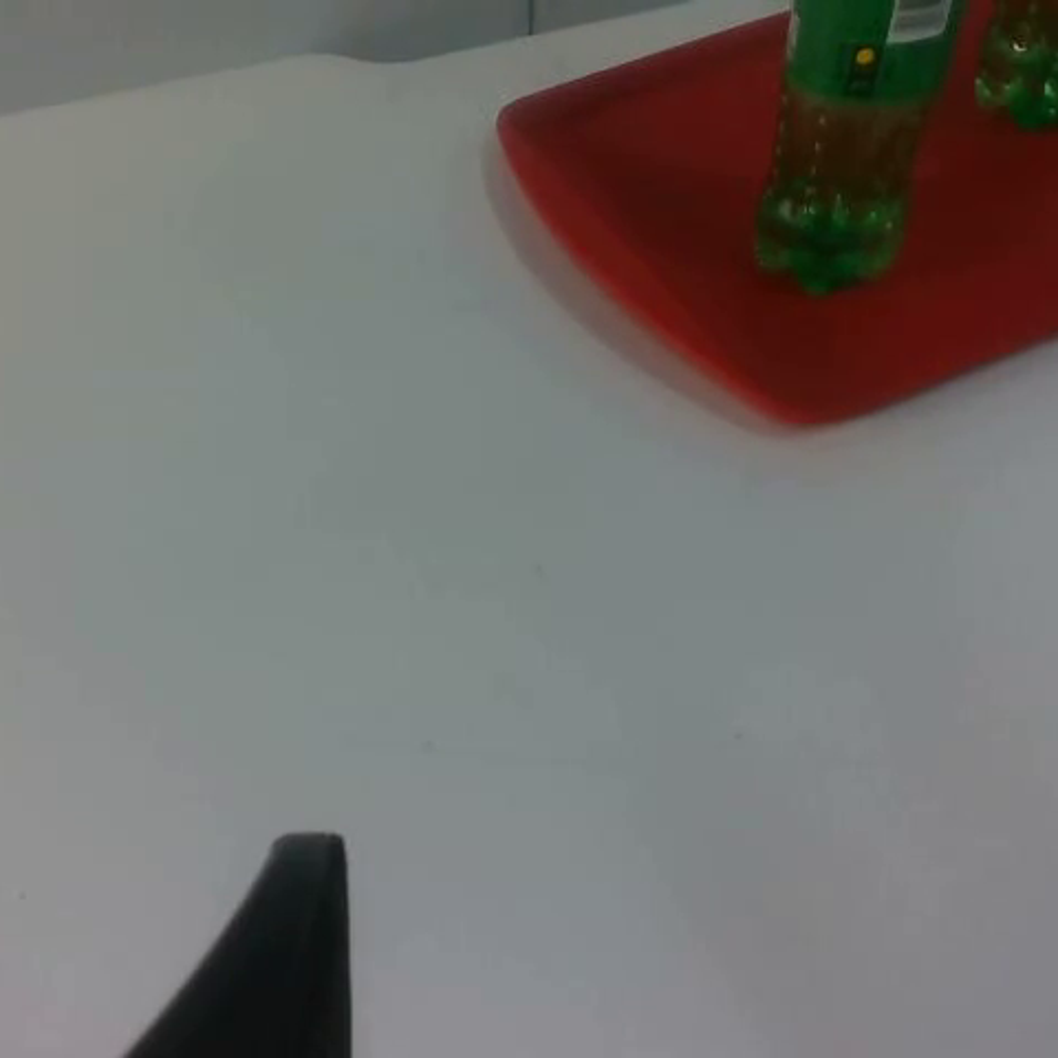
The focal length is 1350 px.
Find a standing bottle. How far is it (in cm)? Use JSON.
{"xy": [838, 155], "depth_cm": 53.4}
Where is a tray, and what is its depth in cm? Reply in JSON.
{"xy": [662, 245], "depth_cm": 60.8}
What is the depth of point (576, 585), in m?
0.494
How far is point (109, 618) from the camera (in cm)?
49.5
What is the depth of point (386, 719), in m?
0.461
